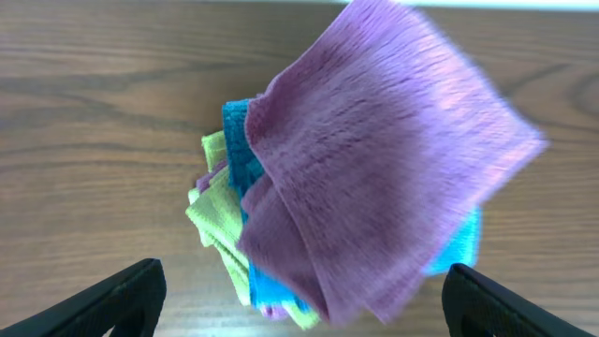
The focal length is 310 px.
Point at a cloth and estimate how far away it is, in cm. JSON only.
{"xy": [389, 139], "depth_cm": 13.7}
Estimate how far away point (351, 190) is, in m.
0.13
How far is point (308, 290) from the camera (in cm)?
13.2
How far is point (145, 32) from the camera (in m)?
0.28
